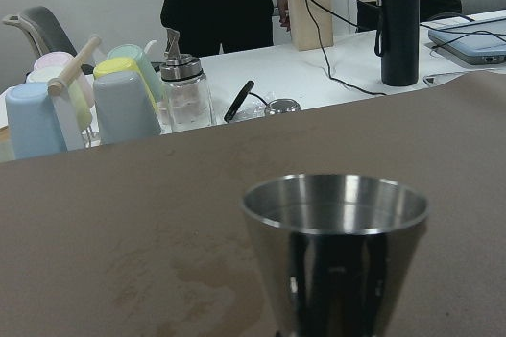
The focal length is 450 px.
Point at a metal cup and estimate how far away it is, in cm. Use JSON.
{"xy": [334, 238], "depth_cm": 17.1}
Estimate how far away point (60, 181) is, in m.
0.442
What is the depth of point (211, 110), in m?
0.590
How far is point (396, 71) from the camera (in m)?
0.848
